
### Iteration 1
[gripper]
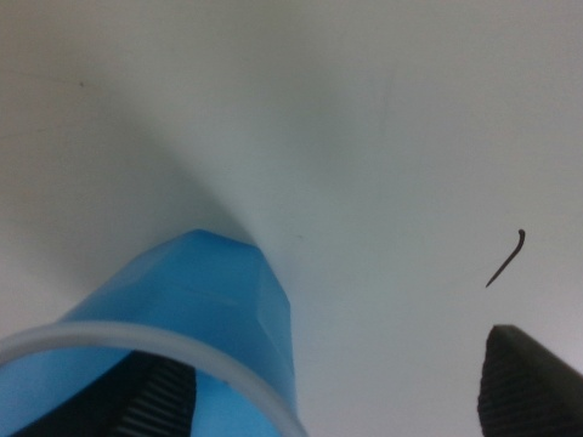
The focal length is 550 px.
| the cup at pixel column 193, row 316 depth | 14.0 cm |
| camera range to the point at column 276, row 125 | 16.0 cm |

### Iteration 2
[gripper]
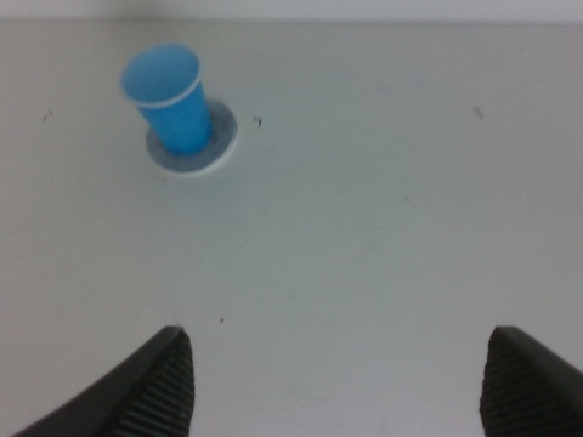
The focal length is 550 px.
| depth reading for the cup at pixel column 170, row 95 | 45.4 cm |
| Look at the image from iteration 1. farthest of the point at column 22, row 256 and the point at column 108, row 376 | The point at column 22, row 256 |
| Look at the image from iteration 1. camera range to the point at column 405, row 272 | 17.2 cm |
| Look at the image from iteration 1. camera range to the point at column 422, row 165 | 16.1 cm |
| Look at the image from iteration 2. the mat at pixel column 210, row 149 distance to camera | 53.0 cm |
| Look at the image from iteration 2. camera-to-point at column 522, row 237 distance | 44.7 cm |
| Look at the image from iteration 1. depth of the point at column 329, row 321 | 17.9 cm |
